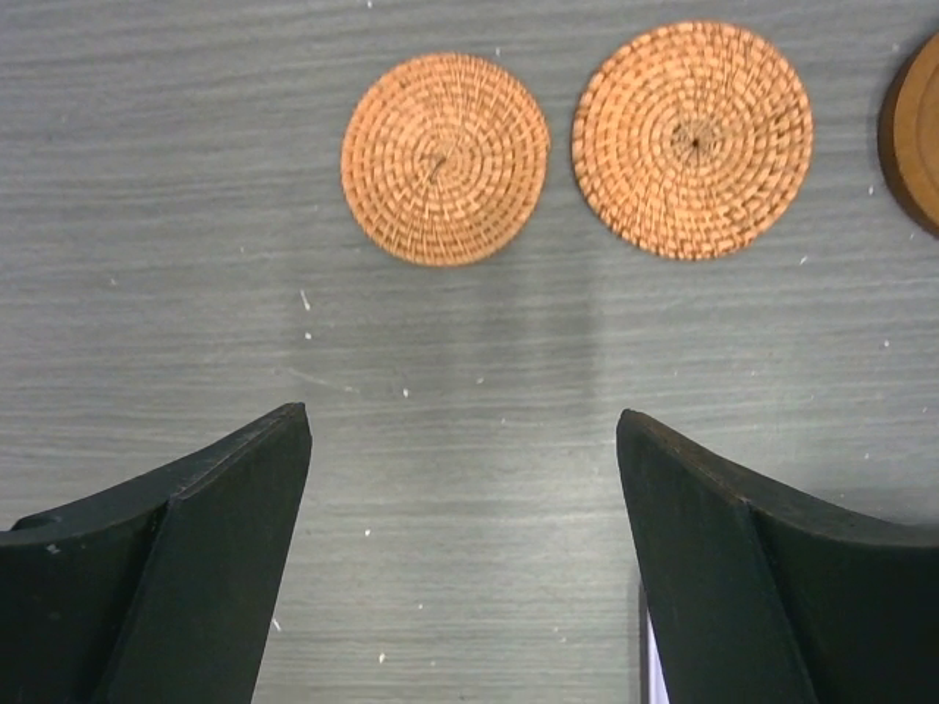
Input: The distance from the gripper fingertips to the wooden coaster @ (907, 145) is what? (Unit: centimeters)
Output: around 24.1 cm
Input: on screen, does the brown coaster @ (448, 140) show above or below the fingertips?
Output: above
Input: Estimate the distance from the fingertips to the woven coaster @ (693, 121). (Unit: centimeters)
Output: around 19.4 cm
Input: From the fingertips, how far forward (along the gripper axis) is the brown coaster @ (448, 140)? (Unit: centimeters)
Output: around 16.5 cm
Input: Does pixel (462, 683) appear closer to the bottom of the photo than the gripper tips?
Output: yes
